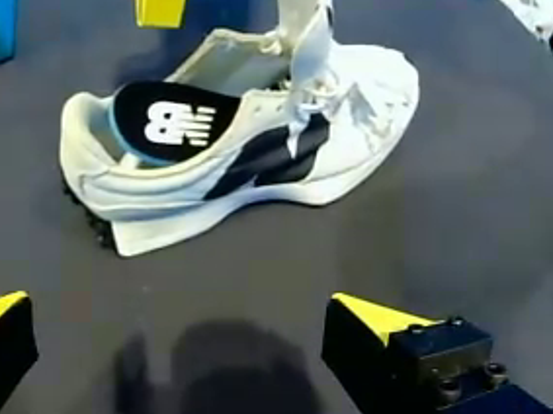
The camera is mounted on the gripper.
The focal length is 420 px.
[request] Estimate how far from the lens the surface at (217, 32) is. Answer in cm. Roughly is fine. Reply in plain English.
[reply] Seen from the camera, the surface at (217, 32) lies at a depth of 25 cm.
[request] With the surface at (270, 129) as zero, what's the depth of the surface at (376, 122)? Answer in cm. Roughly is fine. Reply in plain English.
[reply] The camera's distance to the surface at (376, 122) is greater than its distance to the surface at (270, 129) by 5 cm.
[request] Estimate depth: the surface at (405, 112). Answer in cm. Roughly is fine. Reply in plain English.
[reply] In this image, the depth of the surface at (405, 112) is roughly 31 cm.
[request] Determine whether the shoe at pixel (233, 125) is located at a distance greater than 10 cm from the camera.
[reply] Yes.
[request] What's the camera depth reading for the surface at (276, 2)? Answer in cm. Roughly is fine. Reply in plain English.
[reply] The surface at (276, 2) lies at roughly 43 cm from the camera.
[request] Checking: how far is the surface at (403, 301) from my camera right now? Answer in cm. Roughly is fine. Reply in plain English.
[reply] The range from the camera to the surface at (403, 301) is 30 cm.
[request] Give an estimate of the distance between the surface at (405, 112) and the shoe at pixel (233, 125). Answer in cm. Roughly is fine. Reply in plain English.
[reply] The direct distance between the surface at (405, 112) and the shoe at pixel (233, 125) works out to 15 cm.
